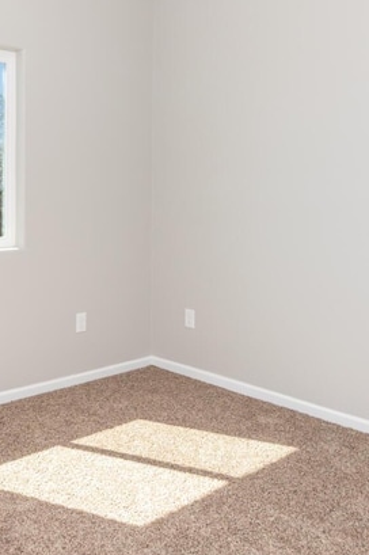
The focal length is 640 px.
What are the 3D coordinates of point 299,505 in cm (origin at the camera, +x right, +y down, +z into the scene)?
(40, 81, 261)

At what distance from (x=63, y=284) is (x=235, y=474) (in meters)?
1.45

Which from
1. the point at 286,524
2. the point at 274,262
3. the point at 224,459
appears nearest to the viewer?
the point at 286,524

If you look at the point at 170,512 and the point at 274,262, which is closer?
the point at 170,512

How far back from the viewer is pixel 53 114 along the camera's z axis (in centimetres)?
350

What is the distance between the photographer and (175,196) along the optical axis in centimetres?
404

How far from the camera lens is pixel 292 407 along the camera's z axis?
3637 mm

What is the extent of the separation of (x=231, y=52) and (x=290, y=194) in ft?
2.96

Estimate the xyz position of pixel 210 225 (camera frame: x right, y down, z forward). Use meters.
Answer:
(0.14, -0.32, 3.88)

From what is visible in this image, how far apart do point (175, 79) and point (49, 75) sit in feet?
2.83

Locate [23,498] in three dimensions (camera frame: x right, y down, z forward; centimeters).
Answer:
(-61, 81, 248)

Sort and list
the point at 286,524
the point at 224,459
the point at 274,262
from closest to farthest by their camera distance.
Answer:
the point at 286,524 < the point at 224,459 < the point at 274,262

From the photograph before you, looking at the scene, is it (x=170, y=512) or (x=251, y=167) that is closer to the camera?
(x=170, y=512)

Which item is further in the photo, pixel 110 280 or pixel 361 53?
pixel 110 280

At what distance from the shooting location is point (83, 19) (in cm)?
357

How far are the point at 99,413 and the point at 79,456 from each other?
53 cm

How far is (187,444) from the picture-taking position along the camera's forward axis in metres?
3.09

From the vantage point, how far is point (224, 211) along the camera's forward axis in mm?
3804

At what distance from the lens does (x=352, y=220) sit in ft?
10.8

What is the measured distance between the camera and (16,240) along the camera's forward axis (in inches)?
137

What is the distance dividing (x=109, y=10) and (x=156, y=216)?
133cm

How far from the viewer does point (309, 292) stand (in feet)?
11.5

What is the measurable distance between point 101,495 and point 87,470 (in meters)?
0.22
